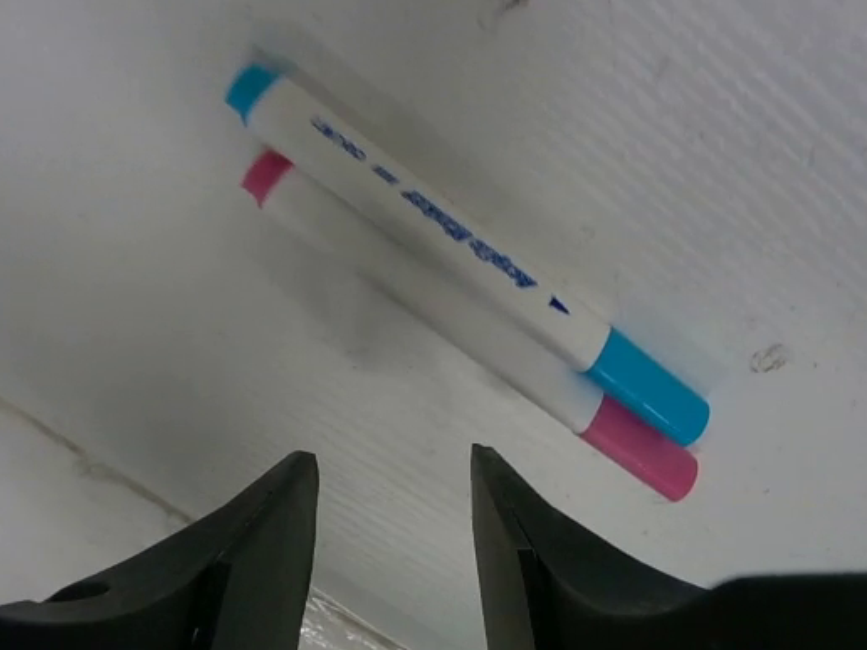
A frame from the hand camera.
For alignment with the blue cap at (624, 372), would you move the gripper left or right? right
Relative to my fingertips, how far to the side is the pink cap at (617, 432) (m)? right by 0.051
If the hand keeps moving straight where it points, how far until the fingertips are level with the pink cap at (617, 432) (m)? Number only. 0.006
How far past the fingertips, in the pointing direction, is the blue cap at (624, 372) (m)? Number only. 0.012
